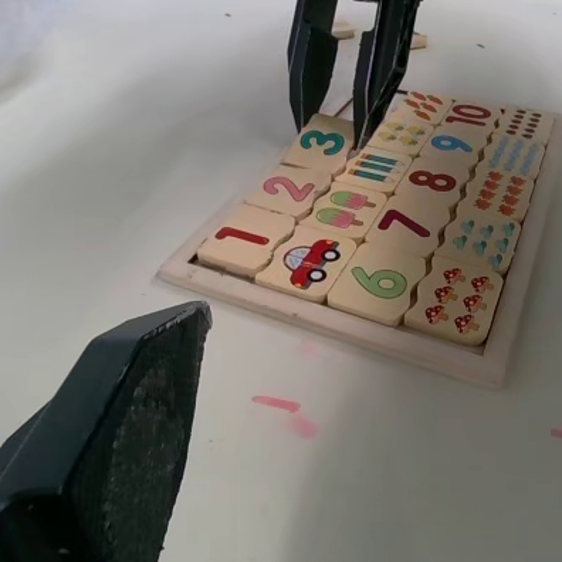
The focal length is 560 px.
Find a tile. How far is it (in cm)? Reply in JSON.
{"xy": [372, 288], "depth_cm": 20.4}
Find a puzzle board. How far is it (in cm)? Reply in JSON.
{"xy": [389, 246], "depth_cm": 22.2}
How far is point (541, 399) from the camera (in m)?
0.173
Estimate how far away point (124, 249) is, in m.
0.226
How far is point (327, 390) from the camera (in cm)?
17.5
